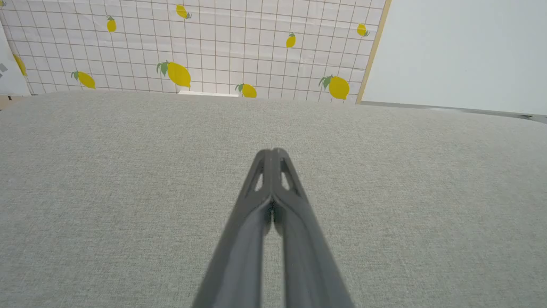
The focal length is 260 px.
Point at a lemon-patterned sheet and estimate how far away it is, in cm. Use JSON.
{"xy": [253, 27], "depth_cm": 85.9}
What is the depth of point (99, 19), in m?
0.83
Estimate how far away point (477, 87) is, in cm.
117.3
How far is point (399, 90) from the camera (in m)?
1.17
